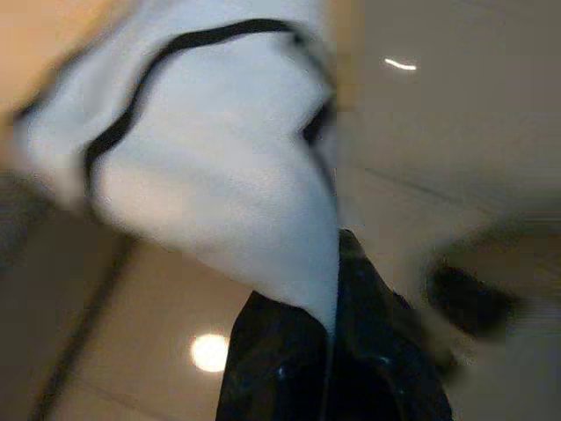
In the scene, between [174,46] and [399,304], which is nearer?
[399,304]

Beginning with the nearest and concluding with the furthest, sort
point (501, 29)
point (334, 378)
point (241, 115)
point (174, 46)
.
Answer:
point (334, 378) → point (241, 115) → point (174, 46) → point (501, 29)

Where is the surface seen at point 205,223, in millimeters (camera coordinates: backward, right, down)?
(-65, -14, 2)

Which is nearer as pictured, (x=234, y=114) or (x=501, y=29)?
(x=234, y=114)

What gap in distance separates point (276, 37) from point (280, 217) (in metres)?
0.066

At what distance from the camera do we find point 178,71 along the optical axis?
9.5cm

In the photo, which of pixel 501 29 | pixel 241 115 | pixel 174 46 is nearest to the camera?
pixel 241 115

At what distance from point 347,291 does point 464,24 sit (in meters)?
1.001

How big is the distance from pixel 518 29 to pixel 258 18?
3.285ft

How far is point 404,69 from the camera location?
811 mm

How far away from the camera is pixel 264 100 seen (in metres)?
0.086

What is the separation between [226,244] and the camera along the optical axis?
63 mm

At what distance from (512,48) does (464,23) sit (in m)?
0.125

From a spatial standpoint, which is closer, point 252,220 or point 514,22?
point 252,220

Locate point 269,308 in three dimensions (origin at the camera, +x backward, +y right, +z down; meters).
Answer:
(-0.061, -0.002, 0.017)

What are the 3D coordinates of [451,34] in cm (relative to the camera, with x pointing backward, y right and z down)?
(-83.7, 40.5, -41.6)

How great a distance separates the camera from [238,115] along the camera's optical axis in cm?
8.1

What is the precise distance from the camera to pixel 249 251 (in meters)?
0.063

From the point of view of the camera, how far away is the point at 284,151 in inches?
2.84

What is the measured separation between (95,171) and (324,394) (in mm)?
60

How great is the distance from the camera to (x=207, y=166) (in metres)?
0.070

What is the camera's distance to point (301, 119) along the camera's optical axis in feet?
0.265

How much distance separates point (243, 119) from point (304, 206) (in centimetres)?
2.7
